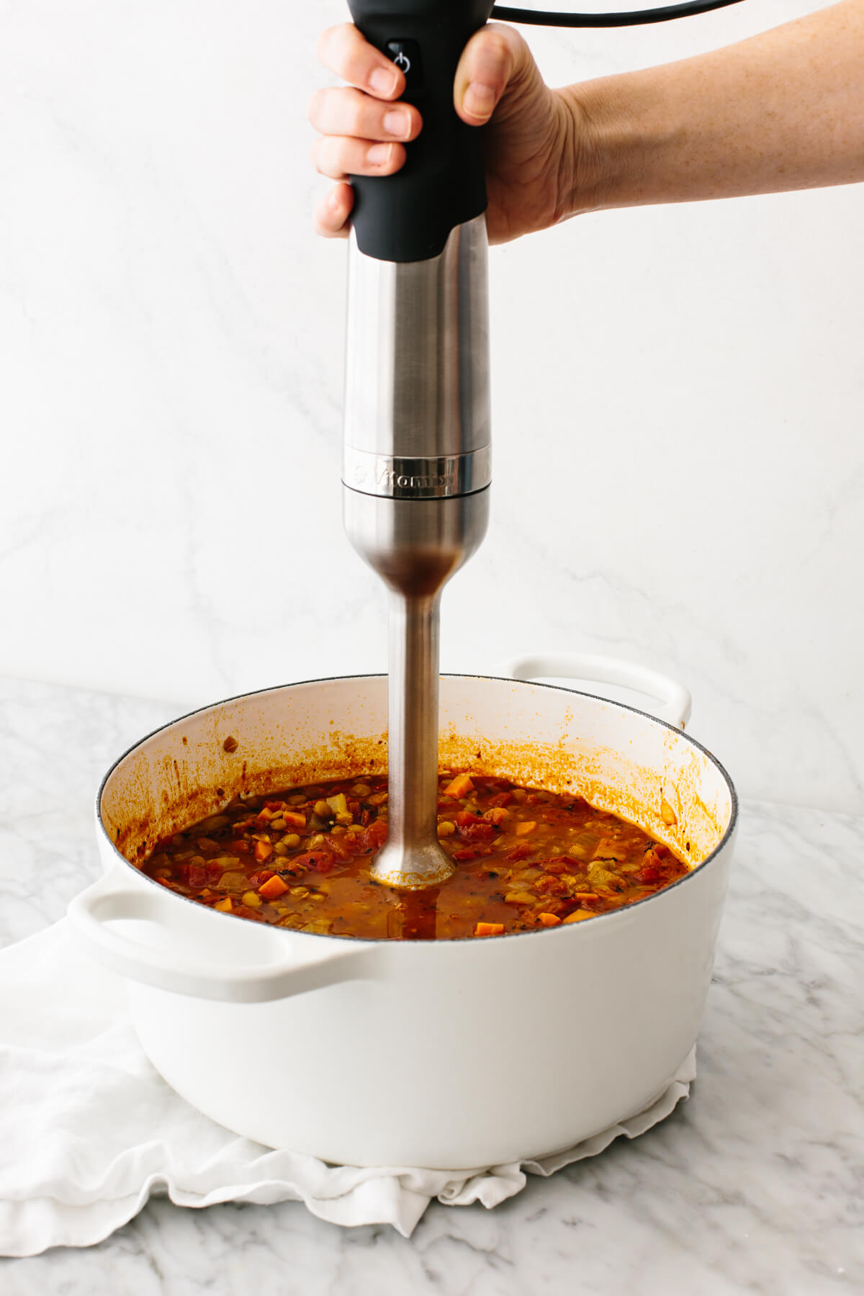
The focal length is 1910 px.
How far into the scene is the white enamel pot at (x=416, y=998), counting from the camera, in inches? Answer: Approximately 28.6 inches.
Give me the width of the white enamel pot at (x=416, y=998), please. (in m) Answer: 0.251 metres wide.
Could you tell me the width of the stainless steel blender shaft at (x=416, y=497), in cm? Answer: About 5.4 centimetres across.
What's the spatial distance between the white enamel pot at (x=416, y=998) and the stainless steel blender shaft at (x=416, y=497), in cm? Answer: roughly 19.6 centimetres
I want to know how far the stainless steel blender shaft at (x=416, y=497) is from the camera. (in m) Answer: Somewhere near 0.762 metres.
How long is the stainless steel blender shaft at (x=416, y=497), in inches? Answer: I make the stainless steel blender shaft at (x=416, y=497) about 10.4 inches.
